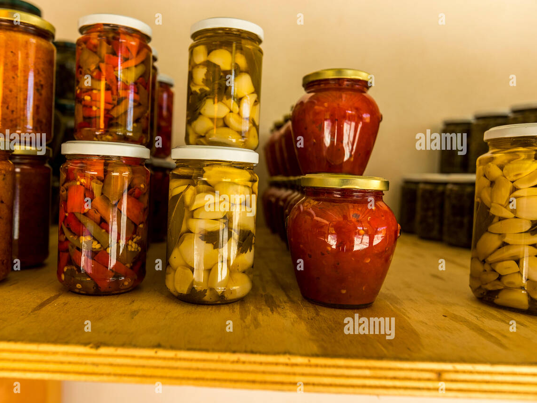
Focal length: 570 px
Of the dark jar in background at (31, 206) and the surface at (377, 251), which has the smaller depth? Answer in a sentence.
The surface at (377, 251) is closest.
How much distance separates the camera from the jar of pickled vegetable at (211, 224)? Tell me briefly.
Close to 539mm.
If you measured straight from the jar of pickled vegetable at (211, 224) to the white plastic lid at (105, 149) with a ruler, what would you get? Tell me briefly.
Best guess: 125mm.
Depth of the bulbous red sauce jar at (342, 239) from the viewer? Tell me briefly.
Close to 533mm.
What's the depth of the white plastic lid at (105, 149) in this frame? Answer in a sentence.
It's roughly 544mm from the lens.
